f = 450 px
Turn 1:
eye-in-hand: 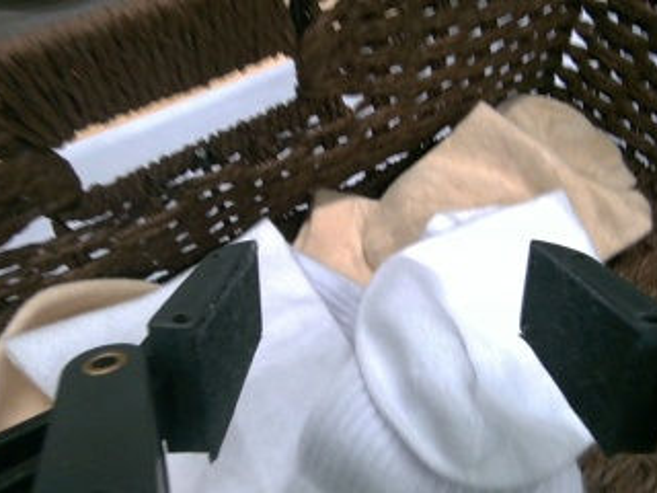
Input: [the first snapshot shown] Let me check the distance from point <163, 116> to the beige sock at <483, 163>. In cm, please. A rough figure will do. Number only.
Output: 13
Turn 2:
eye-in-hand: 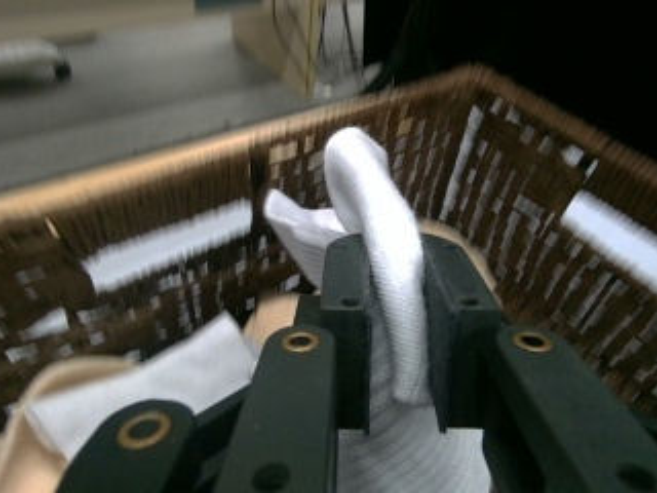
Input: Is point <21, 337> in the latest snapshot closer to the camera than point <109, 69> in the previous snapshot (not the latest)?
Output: no
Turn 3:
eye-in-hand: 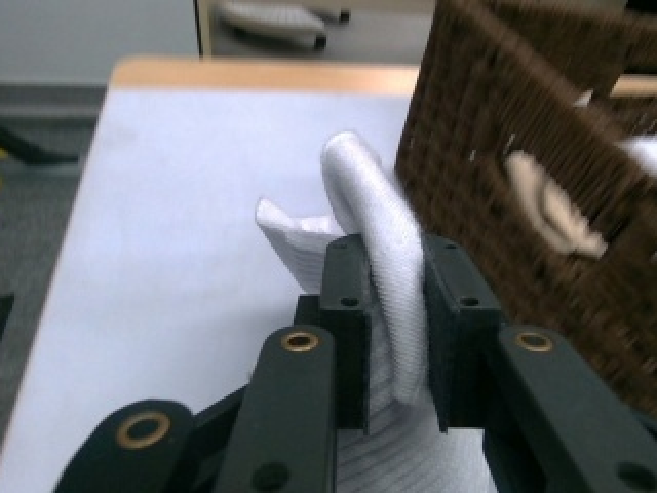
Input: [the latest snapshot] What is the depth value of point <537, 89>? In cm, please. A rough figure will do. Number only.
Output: 17
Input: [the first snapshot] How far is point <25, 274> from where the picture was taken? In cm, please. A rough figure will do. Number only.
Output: 14
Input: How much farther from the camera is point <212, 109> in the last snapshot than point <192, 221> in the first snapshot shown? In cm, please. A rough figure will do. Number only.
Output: 18
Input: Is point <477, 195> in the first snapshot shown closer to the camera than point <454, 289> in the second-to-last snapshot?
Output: no
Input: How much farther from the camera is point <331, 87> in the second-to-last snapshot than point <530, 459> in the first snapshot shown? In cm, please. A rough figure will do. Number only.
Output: 158
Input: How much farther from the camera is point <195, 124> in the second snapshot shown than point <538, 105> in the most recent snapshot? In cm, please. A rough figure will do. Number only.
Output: 131
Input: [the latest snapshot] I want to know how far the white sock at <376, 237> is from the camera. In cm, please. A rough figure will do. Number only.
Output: 10
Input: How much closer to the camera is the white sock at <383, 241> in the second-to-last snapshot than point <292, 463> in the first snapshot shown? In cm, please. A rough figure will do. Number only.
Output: 3
